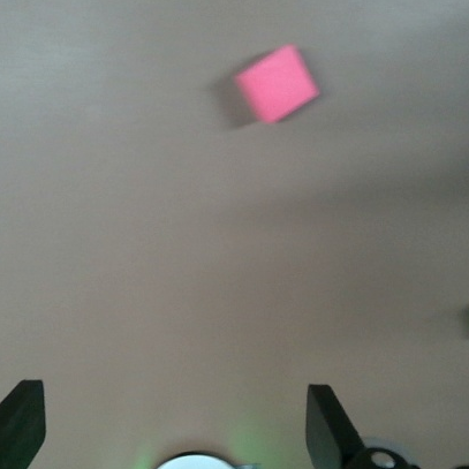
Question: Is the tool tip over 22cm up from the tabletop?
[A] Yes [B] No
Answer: A

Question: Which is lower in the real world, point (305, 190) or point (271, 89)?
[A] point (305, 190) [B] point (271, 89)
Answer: A

